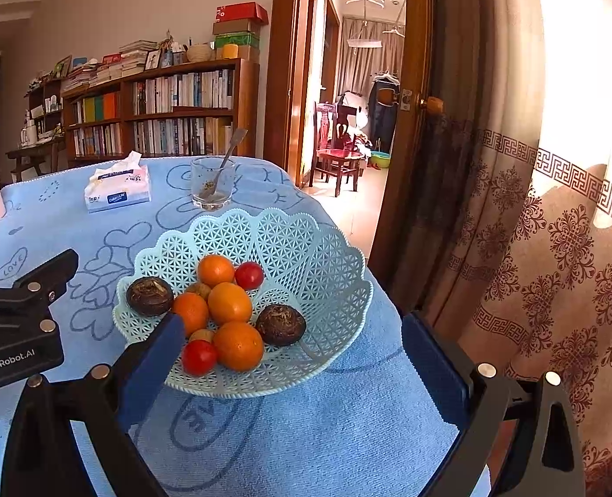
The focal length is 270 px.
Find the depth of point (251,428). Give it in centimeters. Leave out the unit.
15.3

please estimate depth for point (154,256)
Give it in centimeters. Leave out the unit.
24.1

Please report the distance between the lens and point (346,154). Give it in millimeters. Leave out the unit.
2848

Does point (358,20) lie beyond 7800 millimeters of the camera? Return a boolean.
false

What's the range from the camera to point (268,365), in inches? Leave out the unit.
7.7

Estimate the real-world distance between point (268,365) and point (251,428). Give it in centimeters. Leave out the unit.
5.5

